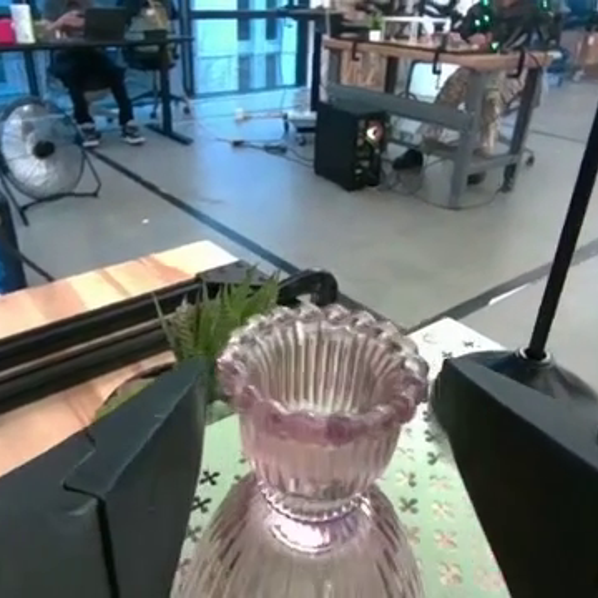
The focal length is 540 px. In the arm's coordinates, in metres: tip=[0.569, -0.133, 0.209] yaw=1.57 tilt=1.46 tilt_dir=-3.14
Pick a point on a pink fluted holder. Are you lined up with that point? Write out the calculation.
Pink fluted holder: at (318, 434)
Going straight down, the gripper lands at: (336, 388)
Gap right in the picture ≈ -0.005 m
Gap up in the picture ≈ -0.018 m
Picture right, in the arm's axes = (cos(yaw), sin(yaw)) = (cos(1.57), sin(1.57)) = (0.001, 1.000)
Picture up, in the arm's axes = (-sin(yaw), cos(yaw)) = (-1.000, 0.001)
Move = gap right × picture right + gap up × picture up = -0.005 × (0.001, 1.000) + (-0.018) × (-1.000, 0.001) = (0.018, -0.005) m
Target = tip + move = (0.569, -0.133) + (0.018, -0.005) = (0.587, -0.138) m
Length of the move = √(0.018² + (-0.005)²) = 0.019 m
Lined up (within 0.02 m)? 0.019 < 0.02, so yes
